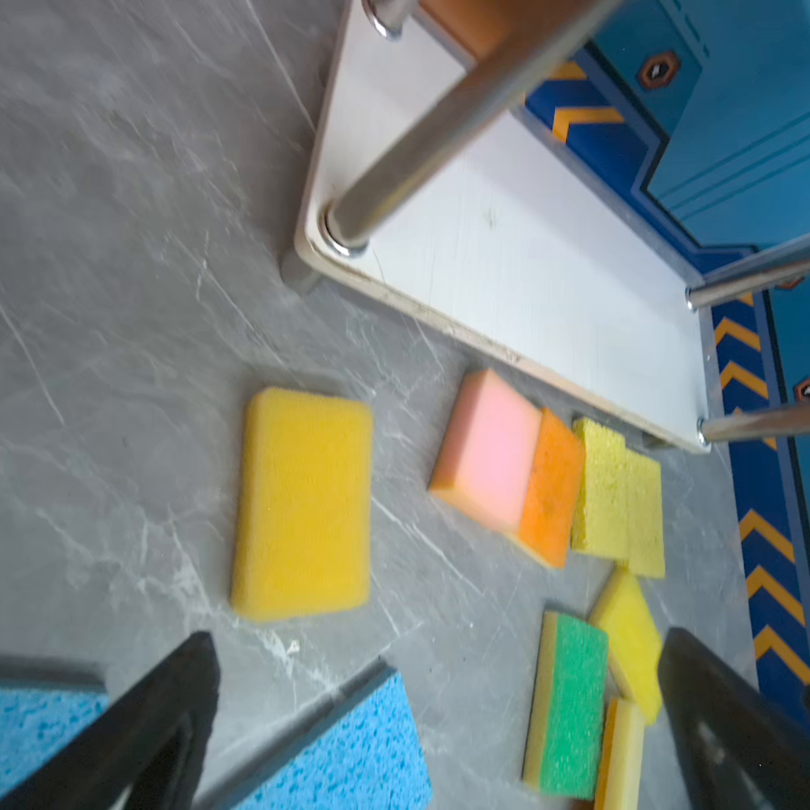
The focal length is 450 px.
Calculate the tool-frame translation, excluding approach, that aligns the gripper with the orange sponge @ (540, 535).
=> right: 8.6 centimeters and down: 17.5 centimeters
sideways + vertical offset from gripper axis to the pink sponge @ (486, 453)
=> right: 3.8 centimeters and down: 9.8 centimeters
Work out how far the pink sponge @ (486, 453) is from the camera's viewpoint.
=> 33.6 centimeters
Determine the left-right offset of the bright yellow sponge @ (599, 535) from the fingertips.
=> right: 15.7 centimeters
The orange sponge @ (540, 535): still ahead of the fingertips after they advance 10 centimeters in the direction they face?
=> yes
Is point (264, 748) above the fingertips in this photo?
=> no
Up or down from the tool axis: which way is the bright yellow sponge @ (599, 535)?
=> down
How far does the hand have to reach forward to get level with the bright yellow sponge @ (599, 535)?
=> 27.0 centimeters
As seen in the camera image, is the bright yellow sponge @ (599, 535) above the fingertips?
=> yes
